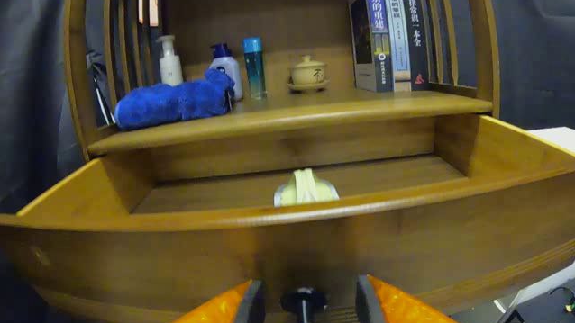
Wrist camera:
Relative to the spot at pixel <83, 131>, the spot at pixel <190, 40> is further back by 12 in.
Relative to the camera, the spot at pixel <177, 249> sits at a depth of 6 in.
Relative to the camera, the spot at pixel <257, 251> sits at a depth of 6 in.
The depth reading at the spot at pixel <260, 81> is 24 in.
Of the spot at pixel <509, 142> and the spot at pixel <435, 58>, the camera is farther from the spot at pixel <435, 58>.
